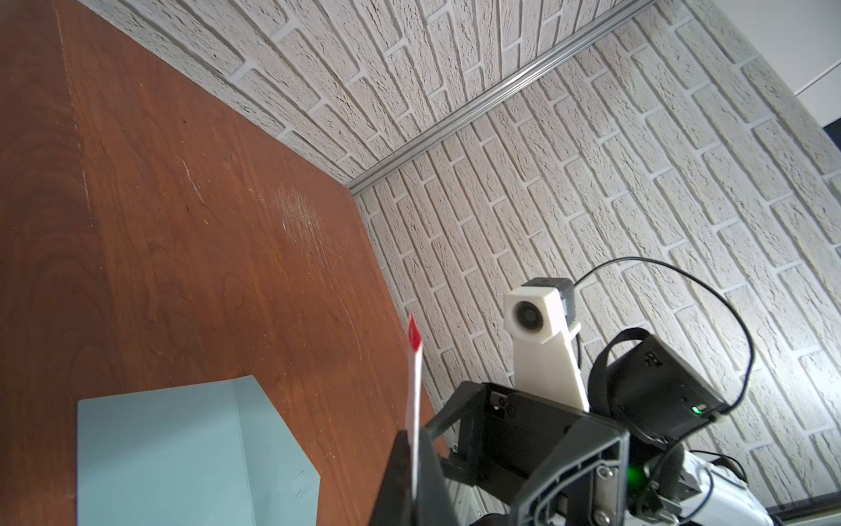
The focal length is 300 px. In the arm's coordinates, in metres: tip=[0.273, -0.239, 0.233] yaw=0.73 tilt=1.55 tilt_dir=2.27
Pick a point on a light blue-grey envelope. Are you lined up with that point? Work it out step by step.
Light blue-grey envelope: at (191, 455)
Going straight down, the gripper lands: below the image
Offset right in the image ~ 0.033 m
Offset up in the image ~ 0.085 m
Image right, in the arm's axes = (cos(yaw), sin(yaw)) = (cos(0.73), sin(0.73)) = (0.745, 0.667)
Image up, in the arm's axes = (-sin(yaw), cos(yaw)) = (-0.667, 0.745)
Move = offset right * image right + offset up * image up = 0.033 * (0.745, 0.667) + 0.085 * (-0.667, 0.745) = (-0.032, 0.085) m
Target = tip + move = (0.273, -0.239) + (-0.032, 0.085) = (0.241, -0.154) m
Length of the move = sqrt((-0.032)**2 + 0.085**2) = 0.091 m
Lined up (within 0.02 m)? 0.091 >= 0.02, so no
